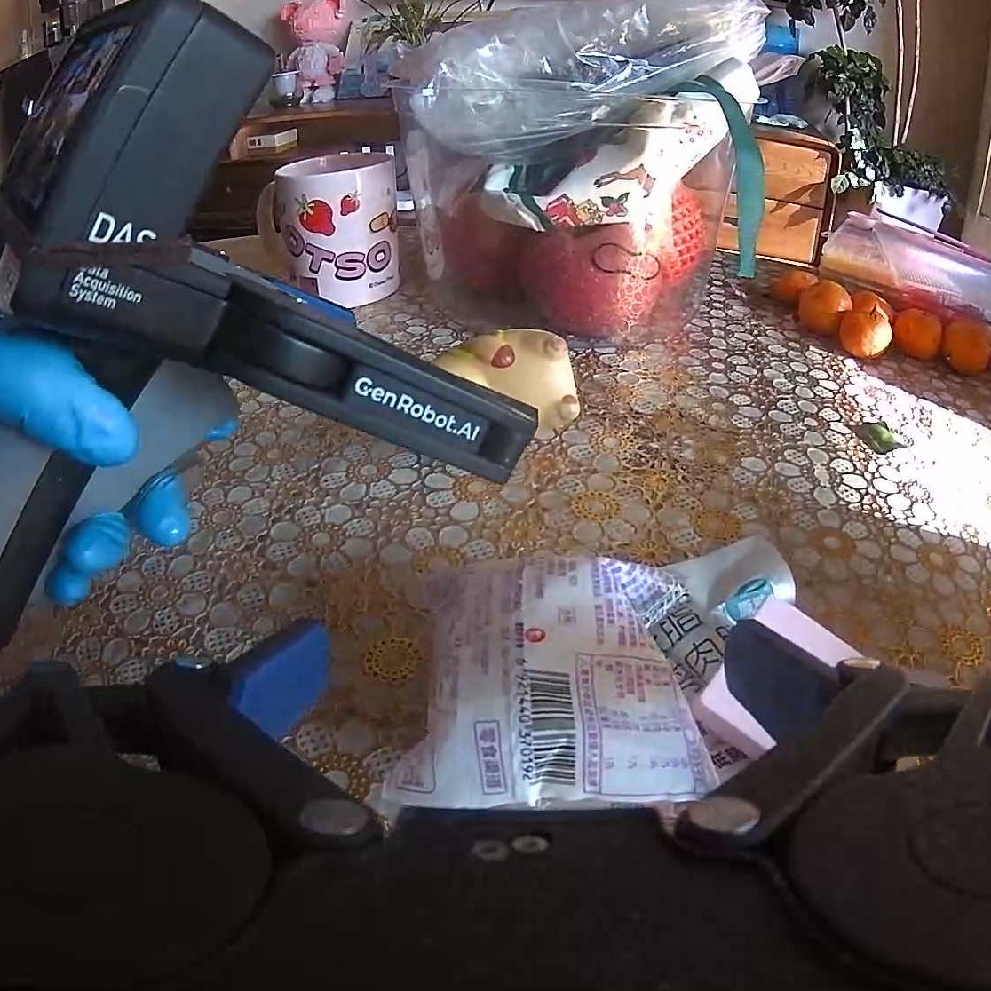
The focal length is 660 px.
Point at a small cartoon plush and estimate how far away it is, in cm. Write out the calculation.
Pixel: (518, 363)
Edges: (478, 336), (581, 410)
Span in pixels = sqrt((581 - 478)^2 + (410 - 336)^2) = 127 px
Actual span ≈ 5.4 cm
Depth = focal length * actual span / span in pixels = 660 * 5.4 / 127 = 28.1 cm
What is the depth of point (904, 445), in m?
0.304
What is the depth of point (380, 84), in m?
1.743
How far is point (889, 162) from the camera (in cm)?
127.7
